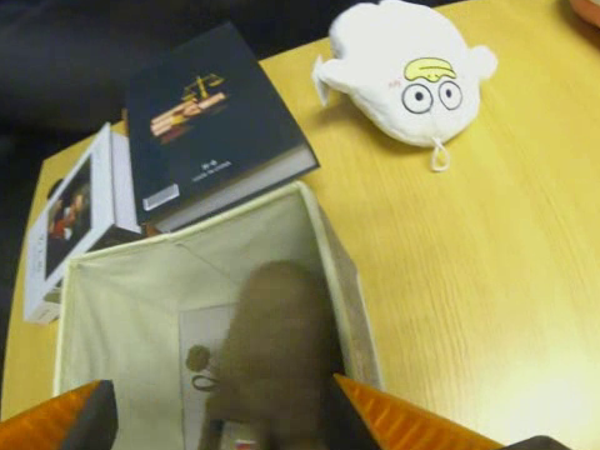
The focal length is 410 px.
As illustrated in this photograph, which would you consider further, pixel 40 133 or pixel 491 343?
pixel 40 133

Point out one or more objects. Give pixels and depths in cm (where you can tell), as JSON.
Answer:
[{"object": "brown shoe", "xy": [273, 371]}, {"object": "worktop", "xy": [535, 259], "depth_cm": 33.5}, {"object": "dark book", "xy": [210, 121], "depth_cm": 38.0}, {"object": "white plush toy", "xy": [410, 71], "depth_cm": 35.6}, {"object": "cream storage box", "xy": [110, 321], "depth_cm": 31.3}]

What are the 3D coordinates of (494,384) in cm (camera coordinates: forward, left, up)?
(29.7, -17.3, -15.1)

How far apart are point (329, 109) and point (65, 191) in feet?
1.25

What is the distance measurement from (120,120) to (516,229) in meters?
0.69

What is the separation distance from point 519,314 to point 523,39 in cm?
41.7

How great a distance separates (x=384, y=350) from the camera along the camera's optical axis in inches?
13.60

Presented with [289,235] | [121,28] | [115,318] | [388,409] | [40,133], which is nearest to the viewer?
[388,409]

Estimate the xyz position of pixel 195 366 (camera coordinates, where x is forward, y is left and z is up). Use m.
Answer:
(0.380, 0.100, -0.165)

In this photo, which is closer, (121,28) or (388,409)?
(388,409)

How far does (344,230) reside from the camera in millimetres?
416

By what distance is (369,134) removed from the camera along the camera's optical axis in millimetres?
461

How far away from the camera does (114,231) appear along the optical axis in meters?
0.38

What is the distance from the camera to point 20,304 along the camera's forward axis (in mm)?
550

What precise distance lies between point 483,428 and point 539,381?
65mm

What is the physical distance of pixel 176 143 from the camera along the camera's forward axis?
38.3 cm

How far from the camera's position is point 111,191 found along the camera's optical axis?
0.40 meters

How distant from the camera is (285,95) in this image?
0.54 meters
